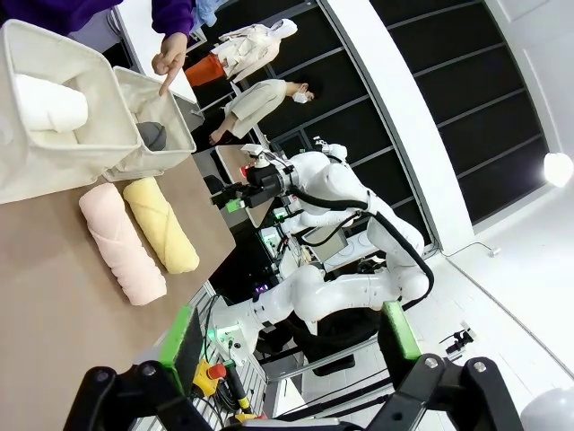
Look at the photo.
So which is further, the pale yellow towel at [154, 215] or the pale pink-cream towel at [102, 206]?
The pale yellow towel
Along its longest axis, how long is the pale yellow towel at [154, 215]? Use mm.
215 millimetres
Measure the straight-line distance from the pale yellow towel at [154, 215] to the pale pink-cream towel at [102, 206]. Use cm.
16.0 centimetres
